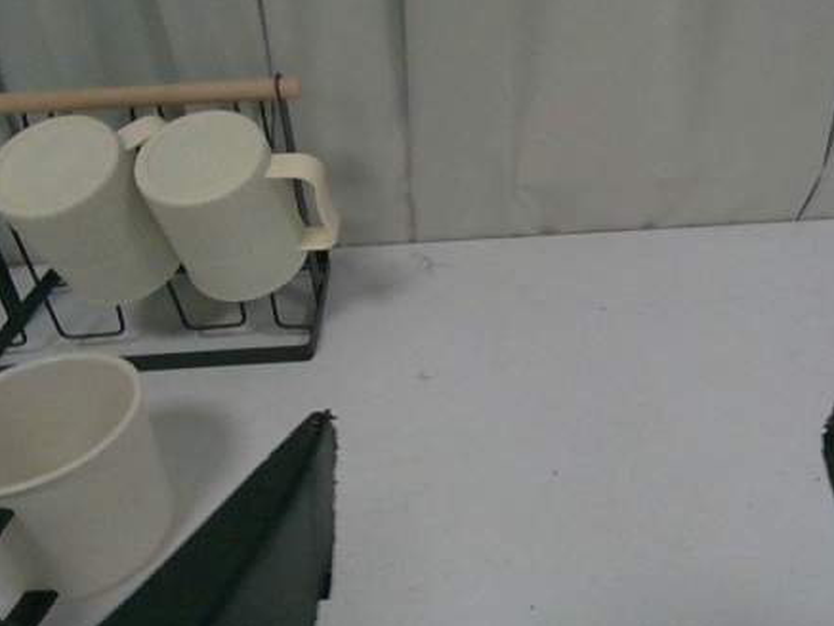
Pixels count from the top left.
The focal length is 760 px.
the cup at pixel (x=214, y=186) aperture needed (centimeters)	9.3
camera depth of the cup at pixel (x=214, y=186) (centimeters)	41.9
